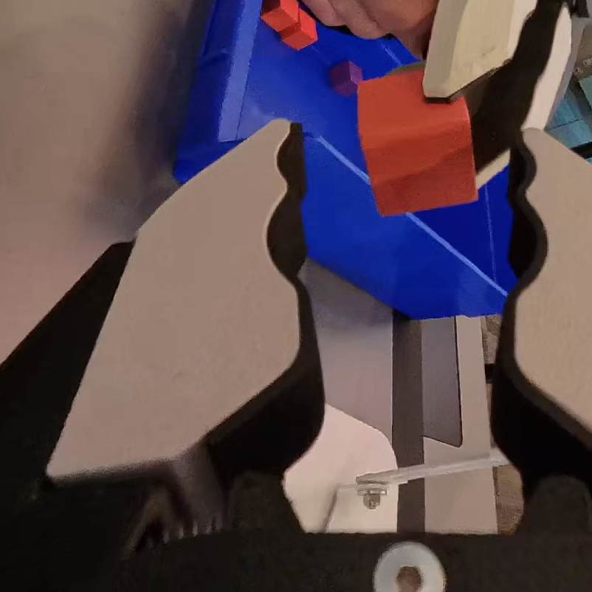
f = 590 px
I want to know how far pixel (108, 589) is from the camera.
=> Maybe 6.0 centimetres.
I want to know how far the blue bin at (373, 240) is from the camera.
=> Maybe 36.7 centimetres.
I want to know how far pixel (331, 136) is from the camera.
=> Maybe 46.9 centimetres.
I want to know how far pixel (43, 11) is from the camera.
=> Maybe 28.9 centimetres.
